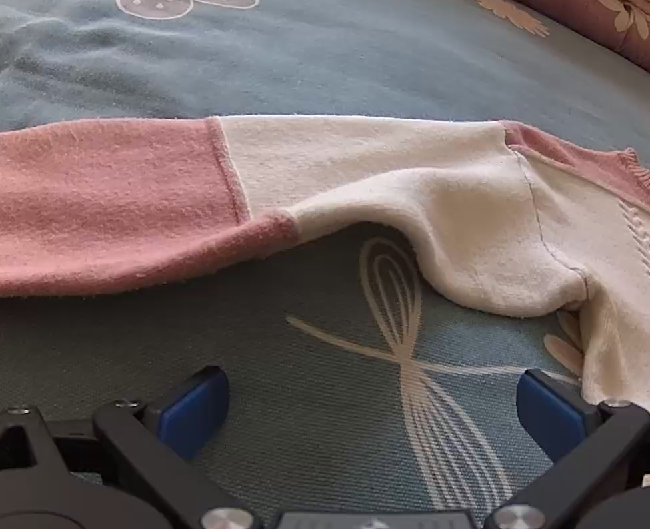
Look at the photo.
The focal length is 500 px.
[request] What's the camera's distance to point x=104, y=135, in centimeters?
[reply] It's 20.7 centimeters away.
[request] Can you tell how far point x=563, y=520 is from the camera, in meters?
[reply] About 0.058 meters.
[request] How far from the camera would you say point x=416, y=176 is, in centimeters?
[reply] 20.3 centimeters, roughly.
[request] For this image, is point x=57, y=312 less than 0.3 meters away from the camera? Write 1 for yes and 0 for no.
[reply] 1
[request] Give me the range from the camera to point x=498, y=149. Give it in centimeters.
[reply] Close to 29.2 centimeters.
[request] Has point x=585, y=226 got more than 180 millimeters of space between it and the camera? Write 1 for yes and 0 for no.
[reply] 1
